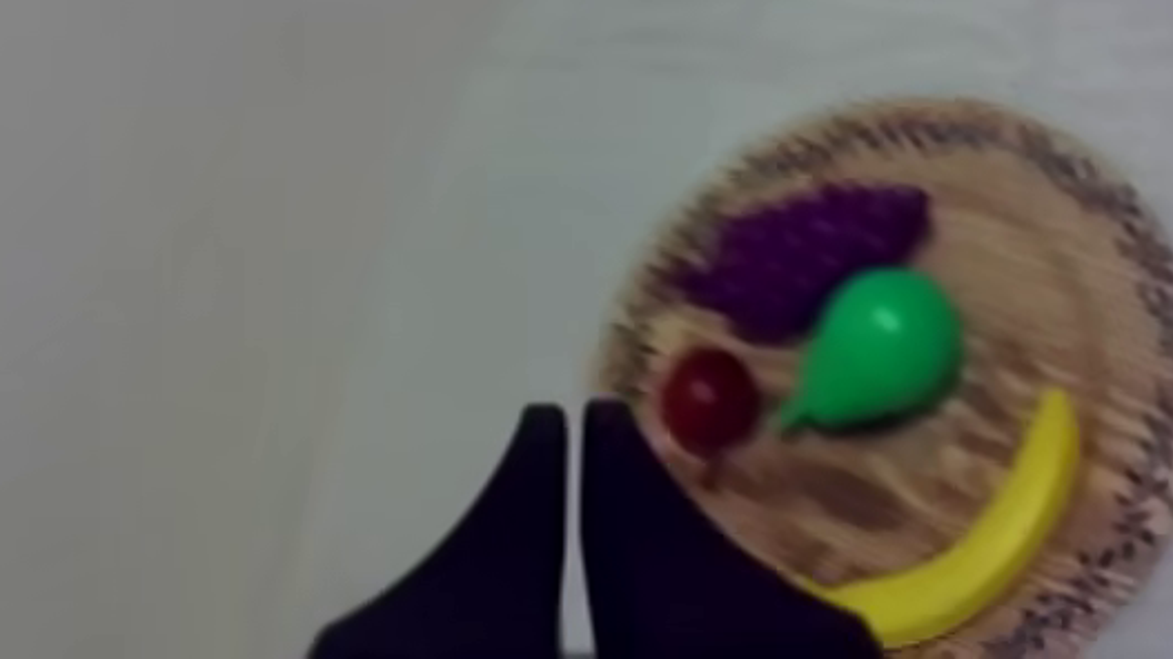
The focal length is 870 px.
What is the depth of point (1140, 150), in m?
0.374
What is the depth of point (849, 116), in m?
0.473
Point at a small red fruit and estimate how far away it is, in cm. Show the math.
Pixel: (711, 395)
Opposite edges: (674, 439), (745, 368)
Apparent size = √((745 − 674)² + (439 − 368)²) = 100 px
Actual size ≈ 5.0 cm
Depth = focal length × actual size ÷ apparent size = 870 × 5.0 ÷ 100 = 43.5 cm
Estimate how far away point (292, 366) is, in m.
0.602
